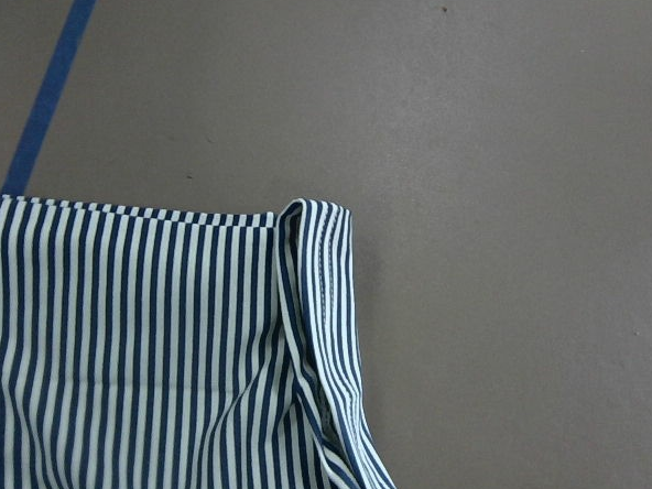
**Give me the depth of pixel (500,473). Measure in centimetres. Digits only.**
24.9

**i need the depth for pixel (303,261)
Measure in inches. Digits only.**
8.9

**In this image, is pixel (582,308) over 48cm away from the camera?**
No.

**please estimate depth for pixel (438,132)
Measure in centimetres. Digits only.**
27.9

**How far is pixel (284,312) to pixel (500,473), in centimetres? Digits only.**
13.3

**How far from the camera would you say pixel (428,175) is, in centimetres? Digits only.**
27.3

